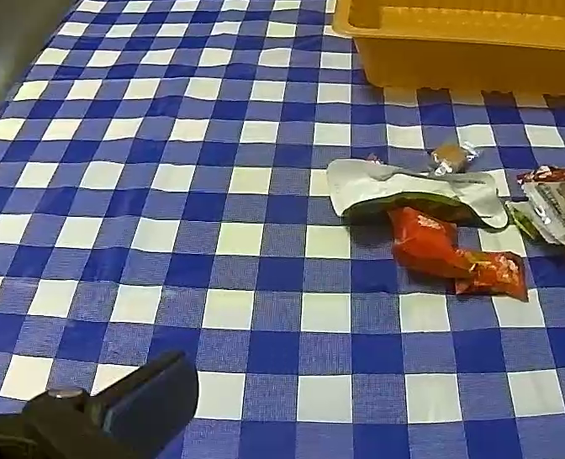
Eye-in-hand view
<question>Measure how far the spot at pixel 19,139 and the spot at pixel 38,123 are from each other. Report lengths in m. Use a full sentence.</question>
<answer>The spot at pixel 38,123 lies at a distance from the spot at pixel 19,139 of about 0.024 metres.</answer>
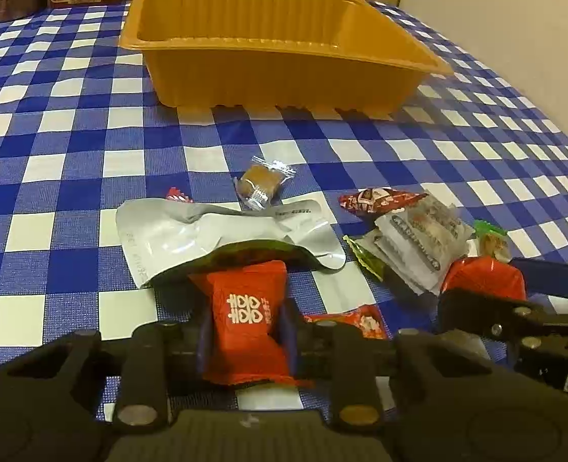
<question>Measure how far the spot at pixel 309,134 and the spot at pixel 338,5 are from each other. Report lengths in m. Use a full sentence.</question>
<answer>The spot at pixel 338,5 lies at a distance from the spot at pixel 309,134 of about 0.238 metres.</answer>
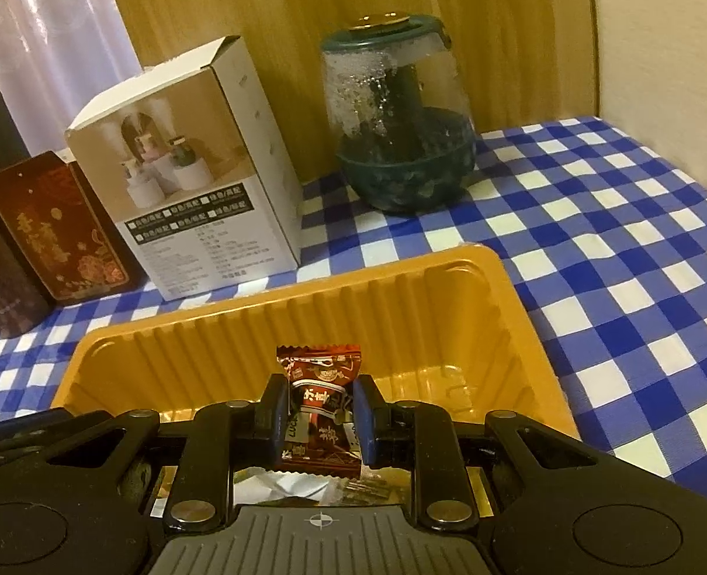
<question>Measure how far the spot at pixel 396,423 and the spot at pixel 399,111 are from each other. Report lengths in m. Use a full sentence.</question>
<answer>The spot at pixel 399,111 lies at a distance from the spot at pixel 396,423 of about 0.279 metres.</answer>
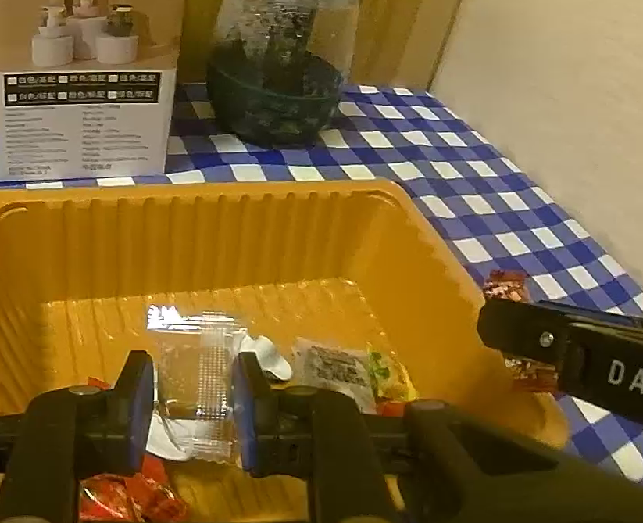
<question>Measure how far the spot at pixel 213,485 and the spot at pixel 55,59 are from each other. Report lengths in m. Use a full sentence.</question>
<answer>The spot at pixel 55,59 lies at a distance from the spot at pixel 213,485 of about 0.283 metres.</answer>
